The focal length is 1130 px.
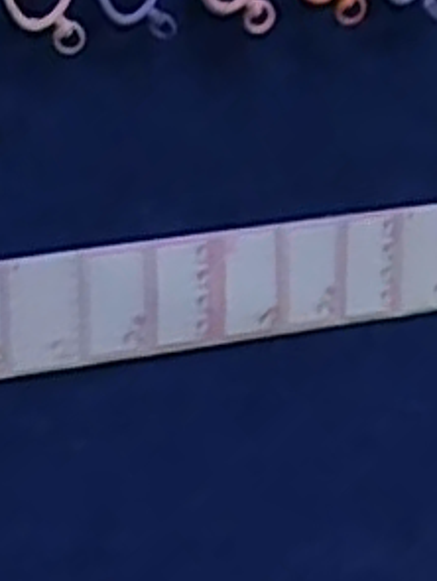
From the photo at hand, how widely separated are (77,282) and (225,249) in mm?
69

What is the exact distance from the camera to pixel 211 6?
47.9 centimetres

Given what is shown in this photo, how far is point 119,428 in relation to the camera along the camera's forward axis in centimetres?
50.0

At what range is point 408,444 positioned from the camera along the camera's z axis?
0.578 m

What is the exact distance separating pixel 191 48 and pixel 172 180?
0.054 meters

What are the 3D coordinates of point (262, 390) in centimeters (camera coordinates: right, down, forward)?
(2.0, 4.7, 52.8)

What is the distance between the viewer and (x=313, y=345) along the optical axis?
1.769ft

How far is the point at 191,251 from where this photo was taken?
1.609ft

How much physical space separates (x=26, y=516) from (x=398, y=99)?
0.252m

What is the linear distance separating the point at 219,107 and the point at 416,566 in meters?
0.254

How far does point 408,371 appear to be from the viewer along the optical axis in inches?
22.37

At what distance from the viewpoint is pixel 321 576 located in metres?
0.555

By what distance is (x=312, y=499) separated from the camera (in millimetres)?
550

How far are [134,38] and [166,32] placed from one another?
1.3 centimetres

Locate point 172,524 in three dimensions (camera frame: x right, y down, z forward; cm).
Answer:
(-2.1, 10.9, 51.7)

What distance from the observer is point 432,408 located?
579mm

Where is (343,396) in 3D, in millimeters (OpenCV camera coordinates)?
(60, 52, 555)
